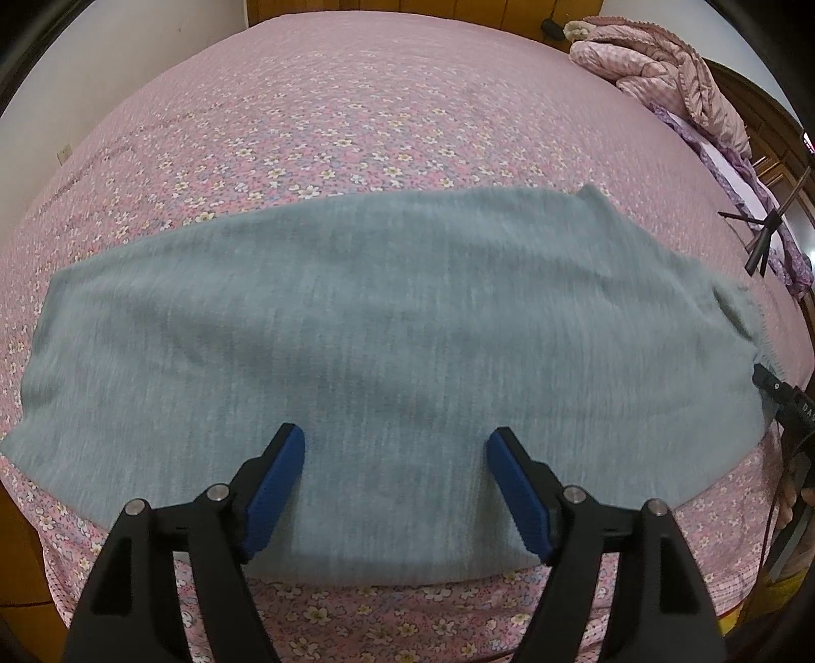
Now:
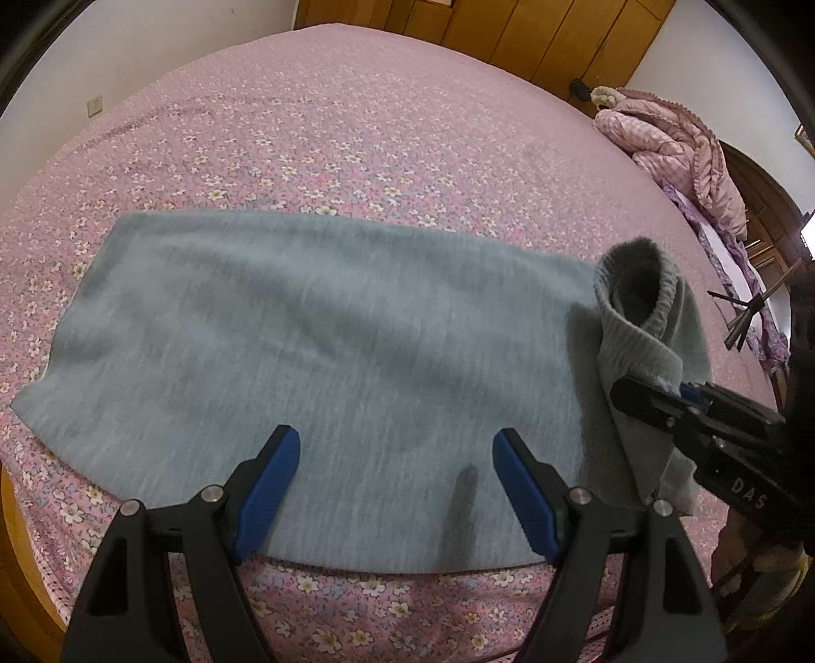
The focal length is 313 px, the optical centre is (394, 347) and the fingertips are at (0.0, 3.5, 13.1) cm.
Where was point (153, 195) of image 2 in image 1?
[80, 246]
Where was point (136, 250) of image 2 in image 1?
[67, 302]
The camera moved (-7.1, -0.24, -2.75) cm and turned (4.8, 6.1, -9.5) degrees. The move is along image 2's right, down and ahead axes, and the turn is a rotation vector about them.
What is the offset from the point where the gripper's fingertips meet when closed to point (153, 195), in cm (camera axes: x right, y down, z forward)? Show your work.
In image 1: (80, 246)
Lens distortion: too large to triangulate
Depth ≈ 14.1 cm
Right of the camera ≈ -15.8 cm
Down from the camera ≈ -10.0 cm
From the fingertips = (right, down, depth) - fingertips = (-15.8, -10.0, 14.1) - (0.0, 3.5, 13.1) = (-15.8, -13.5, 1.0) cm
If I closed now, would that point be between the fingertips? no
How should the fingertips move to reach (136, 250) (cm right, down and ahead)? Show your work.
In image 1: (67, 302)
Lens distortion: too large to triangulate
Depth ≈ 12.0 cm
Right of the camera ≈ -14.0 cm
Down from the camera ≈ -5.3 cm
From the fingertips = (right, down, depth) - fingertips = (-14.0, -5.3, 12.0) - (0.0, 3.5, 13.1) = (-14.0, -8.8, -1.1) cm
If I closed now, would that point be between the fingertips? no
